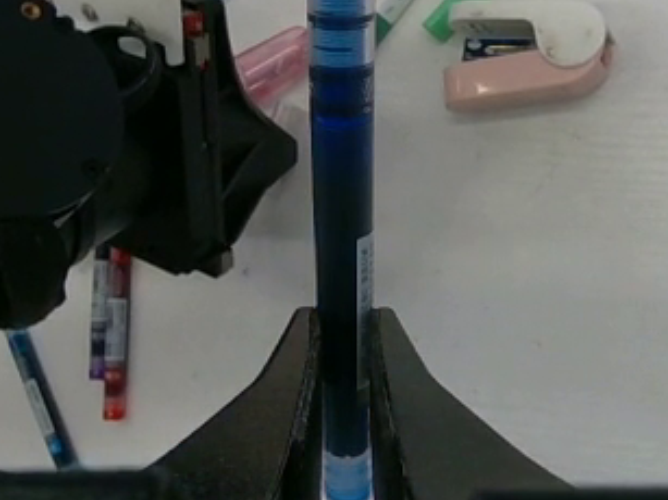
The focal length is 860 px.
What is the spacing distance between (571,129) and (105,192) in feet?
0.595

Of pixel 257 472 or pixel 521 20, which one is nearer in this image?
pixel 257 472

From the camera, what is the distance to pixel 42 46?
0.592 feet

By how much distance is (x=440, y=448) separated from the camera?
8.5cm

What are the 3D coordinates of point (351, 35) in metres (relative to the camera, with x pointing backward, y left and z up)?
(-0.118, -0.002, 0.030)

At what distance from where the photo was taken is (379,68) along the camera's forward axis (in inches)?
14.75

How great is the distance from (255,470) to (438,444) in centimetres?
1.9

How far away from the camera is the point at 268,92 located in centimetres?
39.2

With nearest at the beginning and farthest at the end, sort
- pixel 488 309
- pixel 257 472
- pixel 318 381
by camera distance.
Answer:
pixel 257 472, pixel 318 381, pixel 488 309

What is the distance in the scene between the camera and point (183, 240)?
0.298 meters

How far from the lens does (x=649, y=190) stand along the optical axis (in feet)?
1.047

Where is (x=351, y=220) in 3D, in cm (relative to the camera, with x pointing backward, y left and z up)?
(-13.2, -0.3, 0.5)

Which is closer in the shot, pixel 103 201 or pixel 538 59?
pixel 103 201

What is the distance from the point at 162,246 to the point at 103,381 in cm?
14.7

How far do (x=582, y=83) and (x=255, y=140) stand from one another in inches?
5.06

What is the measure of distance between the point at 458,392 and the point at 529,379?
3.0 cm

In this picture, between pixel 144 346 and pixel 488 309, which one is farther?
pixel 144 346

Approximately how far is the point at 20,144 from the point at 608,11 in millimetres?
245

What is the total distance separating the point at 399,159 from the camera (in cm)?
36.6

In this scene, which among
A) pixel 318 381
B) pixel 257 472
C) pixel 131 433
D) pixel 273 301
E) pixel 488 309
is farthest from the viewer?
pixel 131 433

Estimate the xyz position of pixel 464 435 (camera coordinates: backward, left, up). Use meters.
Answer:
(-0.089, -0.013, -0.019)

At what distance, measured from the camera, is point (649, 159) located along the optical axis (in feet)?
1.050

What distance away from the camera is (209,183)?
0.290m
